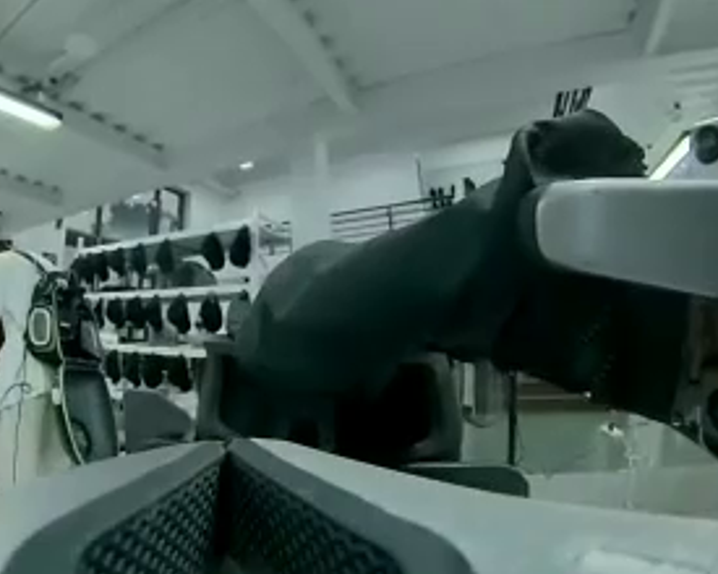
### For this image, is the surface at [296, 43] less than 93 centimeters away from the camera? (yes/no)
no

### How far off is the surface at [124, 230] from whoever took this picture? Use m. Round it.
5.46

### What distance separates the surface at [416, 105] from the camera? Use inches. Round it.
106

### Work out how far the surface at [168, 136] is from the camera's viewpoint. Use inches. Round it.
121

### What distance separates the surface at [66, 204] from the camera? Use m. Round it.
3.75

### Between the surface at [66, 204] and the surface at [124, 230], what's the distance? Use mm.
1733

